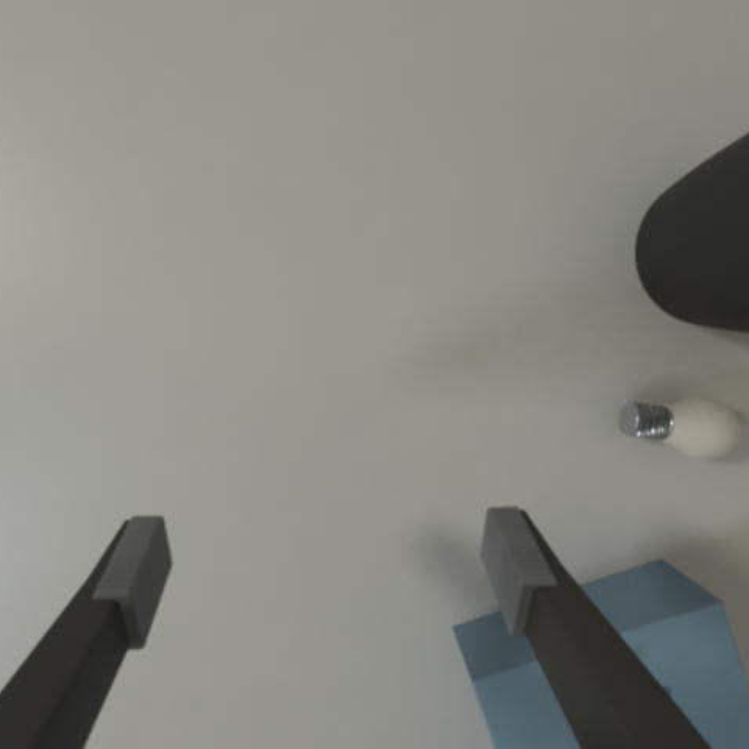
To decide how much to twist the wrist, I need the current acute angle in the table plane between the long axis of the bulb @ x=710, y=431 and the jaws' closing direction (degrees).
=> 8°
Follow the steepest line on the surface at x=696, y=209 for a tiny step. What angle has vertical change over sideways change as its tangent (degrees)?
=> 86°
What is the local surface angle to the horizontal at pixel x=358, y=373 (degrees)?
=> 0°
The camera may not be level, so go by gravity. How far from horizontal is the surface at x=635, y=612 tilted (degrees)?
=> 90°
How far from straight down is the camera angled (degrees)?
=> 5°
